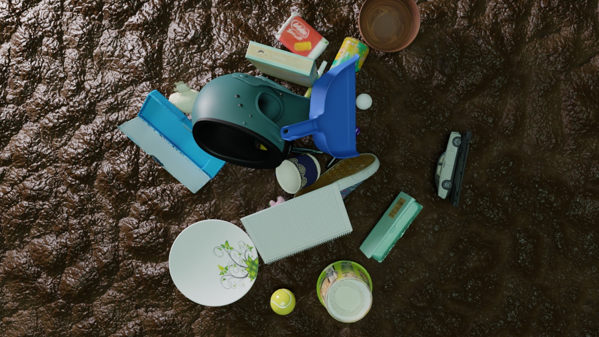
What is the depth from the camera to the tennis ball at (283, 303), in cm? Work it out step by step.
Opposite edges: (283, 288), (283, 315)
Actual size across the line of sight ≈ 7.0 cm
Size in pixels = 315 − 288 = 27 px
Focal length ≈ 430 px
Distance = focal length × actual size ÷ size in pixels = 430 × 7.0 ÷ 27 = 111.5 cm
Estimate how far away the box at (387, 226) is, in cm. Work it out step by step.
Opposite edges: (412, 198), (368, 258)
Actual size across the line of sight ≈ 18.9 cm
Size in pixels = √((412 − 368)² + (258 − 198)²) = 74 px
Distance = focal length × actual size ÷ size in pixels = 430 × 18.9 ÷ 74 = 109.8 cm
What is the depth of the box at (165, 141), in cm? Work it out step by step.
Opposite edges: (139, 111), (213, 177)
Actual size across the line of sight ≈ 23.9 cm
Size in pixels = √((213 − 139)² + (177 − 111)²) = 99 px
Distance = focal length × actual size ÷ size in pixels = 430 × 23.9 ÷ 99 = 103.8 cm
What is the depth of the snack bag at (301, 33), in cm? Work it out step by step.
Opposite edges: (284, 23), (320, 55)
Actual size across the line of sight ≈ 11.8 cm
Size in pixels = √((320 − 284)² + (55 − 23)²) = 48 px
Distance = focal length × actual size ÷ size in pixels = 430 × 11.8 ÷ 48 = 105.7 cm
